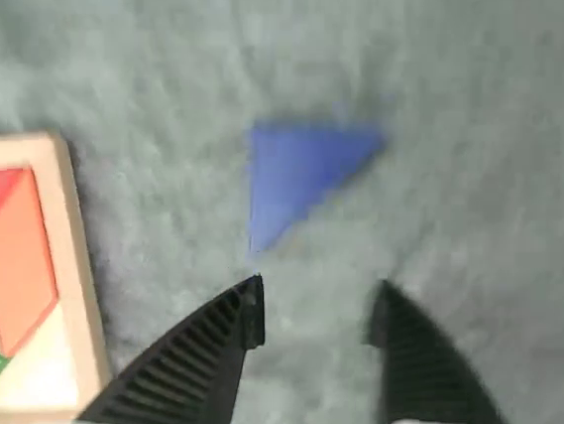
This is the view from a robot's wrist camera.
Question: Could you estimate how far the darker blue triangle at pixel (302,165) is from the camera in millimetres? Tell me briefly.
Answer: Around 158 millimetres.

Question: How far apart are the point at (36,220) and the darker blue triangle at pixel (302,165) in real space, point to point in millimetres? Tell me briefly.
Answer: 97 millimetres or so.

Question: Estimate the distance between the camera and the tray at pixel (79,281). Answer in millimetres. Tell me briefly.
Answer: Roughly 167 millimetres.

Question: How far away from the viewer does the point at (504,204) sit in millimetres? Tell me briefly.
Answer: I'd estimate 157 millimetres.

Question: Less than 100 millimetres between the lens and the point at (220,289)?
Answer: no

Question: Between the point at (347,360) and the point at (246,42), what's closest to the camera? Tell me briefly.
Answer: The point at (246,42) is closer to the camera.

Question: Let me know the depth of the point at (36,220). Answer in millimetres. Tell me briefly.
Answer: 163 millimetres or so.

